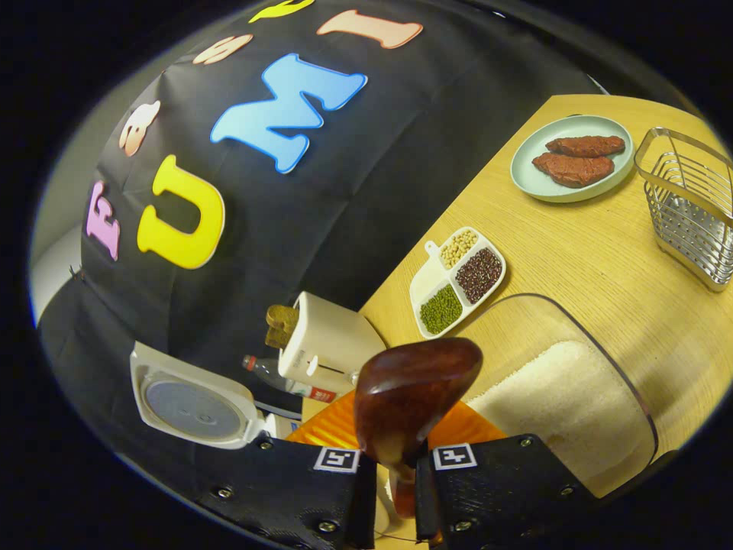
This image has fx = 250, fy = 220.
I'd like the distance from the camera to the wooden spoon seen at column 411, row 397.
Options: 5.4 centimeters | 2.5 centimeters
5.4 centimeters
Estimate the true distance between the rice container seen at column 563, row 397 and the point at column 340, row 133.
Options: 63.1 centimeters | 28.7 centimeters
63.1 centimeters
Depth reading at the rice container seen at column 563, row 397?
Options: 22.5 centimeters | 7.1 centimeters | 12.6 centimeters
12.6 centimeters
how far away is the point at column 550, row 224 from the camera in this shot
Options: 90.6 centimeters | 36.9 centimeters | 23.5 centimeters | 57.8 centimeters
23.5 centimeters
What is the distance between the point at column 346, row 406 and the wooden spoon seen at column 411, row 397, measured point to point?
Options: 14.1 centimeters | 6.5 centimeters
6.5 centimeters
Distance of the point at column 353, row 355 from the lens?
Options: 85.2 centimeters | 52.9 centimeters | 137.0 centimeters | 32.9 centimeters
32.9 centimeters
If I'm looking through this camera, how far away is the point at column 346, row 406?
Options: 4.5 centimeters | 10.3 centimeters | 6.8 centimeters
10.3 centimeters
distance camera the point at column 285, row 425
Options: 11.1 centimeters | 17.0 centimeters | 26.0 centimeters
26.0 centimeters
